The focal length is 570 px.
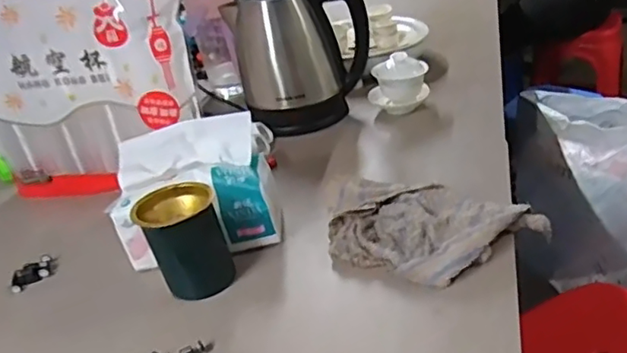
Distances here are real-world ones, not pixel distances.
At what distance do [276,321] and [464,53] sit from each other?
2.431 ft

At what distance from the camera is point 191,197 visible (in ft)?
2.057

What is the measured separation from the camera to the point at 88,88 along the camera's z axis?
2.641 ft

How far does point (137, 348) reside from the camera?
0.573 meters

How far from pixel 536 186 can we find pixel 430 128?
352 mm

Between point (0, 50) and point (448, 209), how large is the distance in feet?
1.907

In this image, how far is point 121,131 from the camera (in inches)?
33.38

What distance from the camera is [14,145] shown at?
881 millimetres

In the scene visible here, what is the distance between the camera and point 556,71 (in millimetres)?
2249

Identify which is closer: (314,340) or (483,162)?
(314,340)

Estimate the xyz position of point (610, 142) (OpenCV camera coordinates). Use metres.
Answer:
(0.542, -0.066, 0.967)

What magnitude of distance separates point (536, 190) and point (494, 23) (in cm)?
40.4

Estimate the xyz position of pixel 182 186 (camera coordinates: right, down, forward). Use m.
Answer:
(-0.127, 0.012, 0.629)

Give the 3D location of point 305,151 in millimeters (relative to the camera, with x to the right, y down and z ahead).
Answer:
(-5, -37, 886)

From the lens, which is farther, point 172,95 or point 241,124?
point 172,95

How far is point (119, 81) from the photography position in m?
0.796

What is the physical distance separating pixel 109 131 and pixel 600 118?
91.5 centimetres

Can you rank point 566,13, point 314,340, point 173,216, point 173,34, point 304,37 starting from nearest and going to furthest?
point 314,340, point 173,216, point 173,34, point 304,37, point 566,13

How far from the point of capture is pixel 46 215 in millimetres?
834

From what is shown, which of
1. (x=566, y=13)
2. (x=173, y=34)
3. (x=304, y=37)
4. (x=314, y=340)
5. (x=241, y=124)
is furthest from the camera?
(x=566, y=13)

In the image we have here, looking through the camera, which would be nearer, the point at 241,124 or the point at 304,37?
the point at 241,124

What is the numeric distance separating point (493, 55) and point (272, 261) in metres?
0.664

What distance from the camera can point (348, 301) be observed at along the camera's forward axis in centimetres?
56.6
